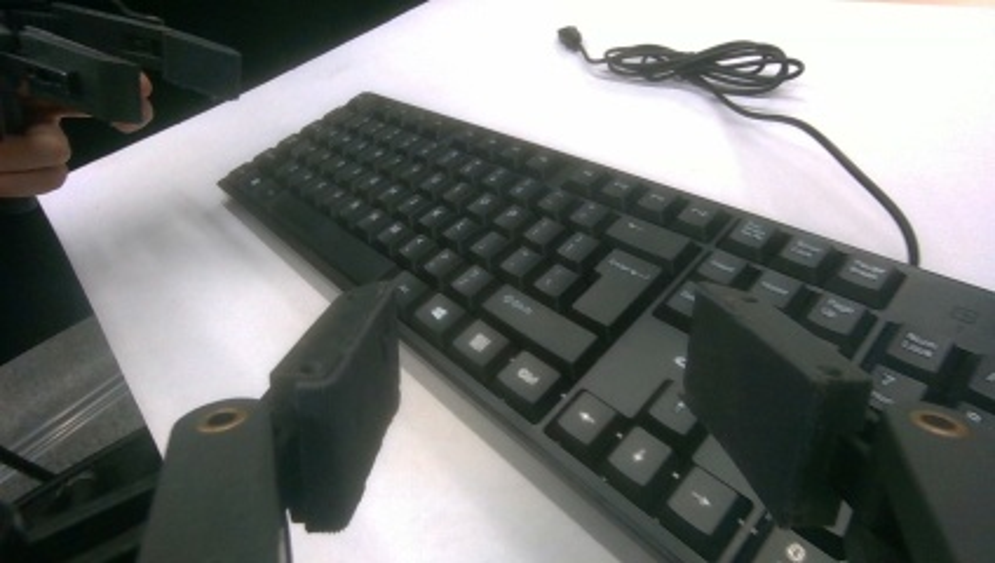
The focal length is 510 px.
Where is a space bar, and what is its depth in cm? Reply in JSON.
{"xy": [357, 263], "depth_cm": 23.4}
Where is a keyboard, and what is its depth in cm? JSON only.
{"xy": [543, 252], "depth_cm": 21.1}
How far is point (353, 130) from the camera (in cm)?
33.5
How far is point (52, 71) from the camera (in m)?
0.19
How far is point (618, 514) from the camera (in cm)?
13.7
